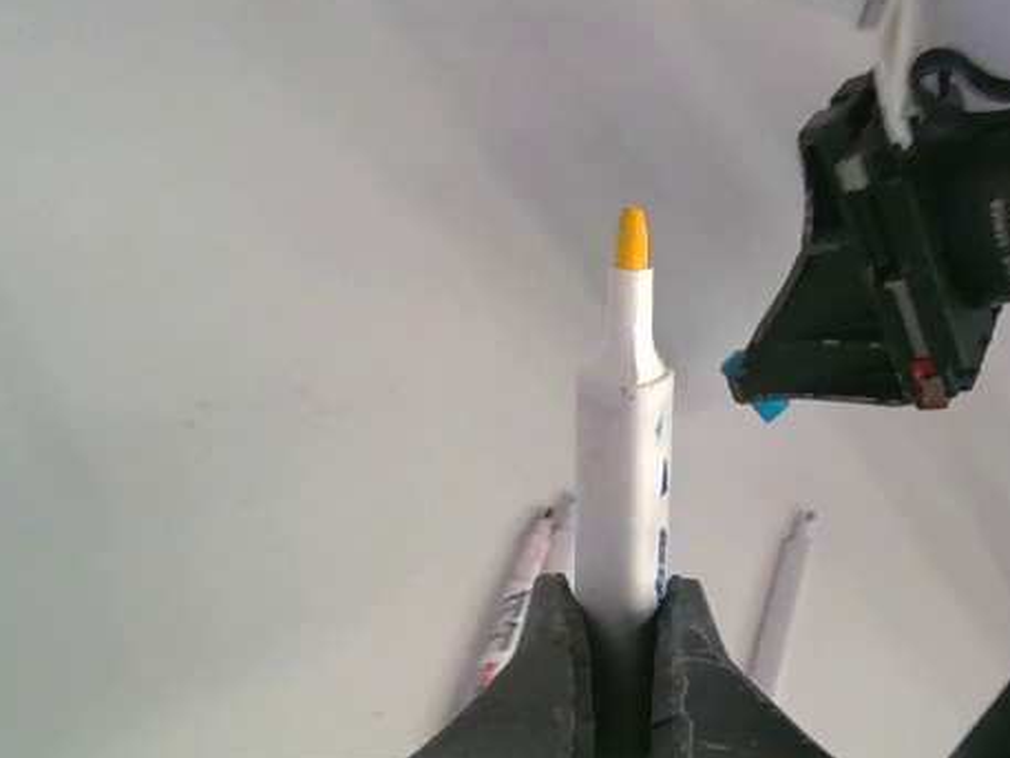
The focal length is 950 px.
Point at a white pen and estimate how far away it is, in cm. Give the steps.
Location: (626, 381)
Opposite edges: (573, 579), (664, 582)
Size in pixels = √((664 − 573)² + (582 − 579)²) = 91 px
Real size ≈ 1.1 cm
Depth = focal length × real size / size in pixels = 950 × 1.1 / 91 = 11.5 cm
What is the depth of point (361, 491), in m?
0.32
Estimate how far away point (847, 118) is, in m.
0.28
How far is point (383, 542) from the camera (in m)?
0.32
